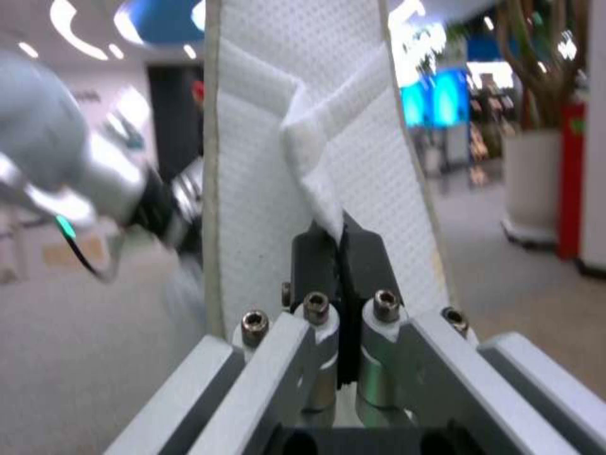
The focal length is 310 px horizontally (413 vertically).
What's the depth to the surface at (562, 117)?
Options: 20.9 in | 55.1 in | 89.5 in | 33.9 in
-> 55.1 in
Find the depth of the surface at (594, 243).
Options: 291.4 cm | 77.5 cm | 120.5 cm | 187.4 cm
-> 120.5 cm
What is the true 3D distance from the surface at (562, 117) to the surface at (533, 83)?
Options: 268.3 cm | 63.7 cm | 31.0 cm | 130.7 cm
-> 31.0 cm
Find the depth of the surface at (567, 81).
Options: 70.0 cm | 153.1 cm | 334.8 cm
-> 153.1 cm
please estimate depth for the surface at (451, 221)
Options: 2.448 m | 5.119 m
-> 2.448 m
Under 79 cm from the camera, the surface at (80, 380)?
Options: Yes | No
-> No
